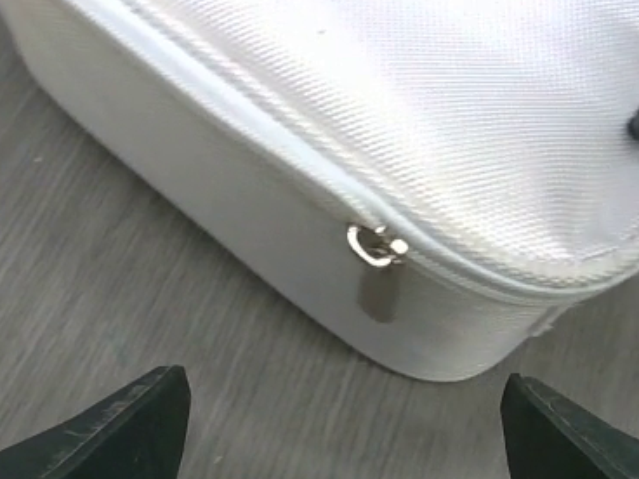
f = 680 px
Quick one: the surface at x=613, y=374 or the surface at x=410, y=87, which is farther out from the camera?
The surface at x=613, y=374
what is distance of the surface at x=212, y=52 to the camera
0.154 metres
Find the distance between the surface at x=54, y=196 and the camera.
0.240 metres
